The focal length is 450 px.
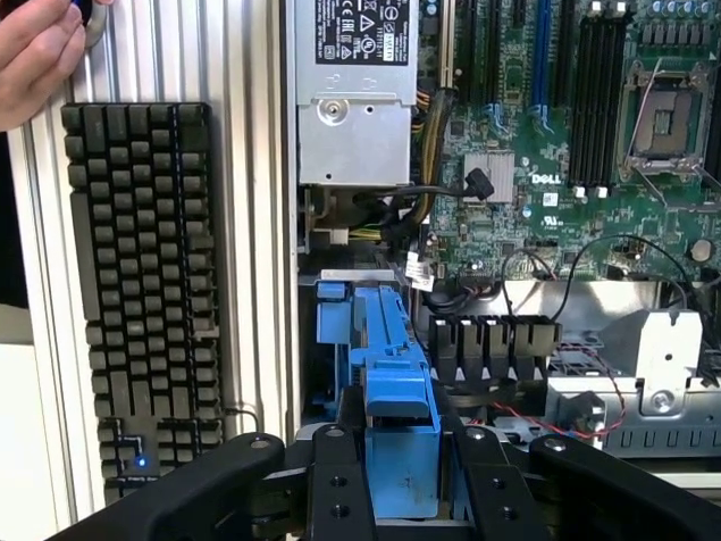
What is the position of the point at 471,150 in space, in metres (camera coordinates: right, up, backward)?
(0.099, 0.107, -0.399)

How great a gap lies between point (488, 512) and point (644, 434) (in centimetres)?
36.3

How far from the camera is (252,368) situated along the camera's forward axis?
44.6 centimetres

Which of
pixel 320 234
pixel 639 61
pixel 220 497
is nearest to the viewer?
pixel 220 497

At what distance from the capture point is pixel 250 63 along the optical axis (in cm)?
40.0

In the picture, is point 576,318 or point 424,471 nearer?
point 424,471

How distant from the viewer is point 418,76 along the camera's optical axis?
38.1cm

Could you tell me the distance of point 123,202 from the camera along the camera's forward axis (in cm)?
38.6

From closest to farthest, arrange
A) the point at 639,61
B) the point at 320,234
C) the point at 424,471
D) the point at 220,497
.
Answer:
the point at 220,497
the point at 424,471
the point at 320,234
the point at 639,61

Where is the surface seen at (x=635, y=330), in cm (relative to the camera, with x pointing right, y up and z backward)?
(21.9, -4.8, -35.3)

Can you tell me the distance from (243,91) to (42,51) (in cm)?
15.1

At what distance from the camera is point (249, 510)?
9.6 centimetres

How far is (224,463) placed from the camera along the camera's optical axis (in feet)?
0.30

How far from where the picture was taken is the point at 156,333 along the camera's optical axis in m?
0.41

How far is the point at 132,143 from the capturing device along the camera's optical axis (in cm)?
37.6

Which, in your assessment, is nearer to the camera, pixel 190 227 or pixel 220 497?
pixel 220 497

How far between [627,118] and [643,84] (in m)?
0.03

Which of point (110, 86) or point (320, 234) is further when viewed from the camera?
point (110, 86)

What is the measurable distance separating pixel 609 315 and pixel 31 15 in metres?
0.55

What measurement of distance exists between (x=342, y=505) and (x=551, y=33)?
423mm

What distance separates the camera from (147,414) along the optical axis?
0.42 meters

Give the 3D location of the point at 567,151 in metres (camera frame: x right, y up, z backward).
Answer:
(0.186, 0.107, -0.401)

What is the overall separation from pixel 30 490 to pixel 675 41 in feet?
2.79
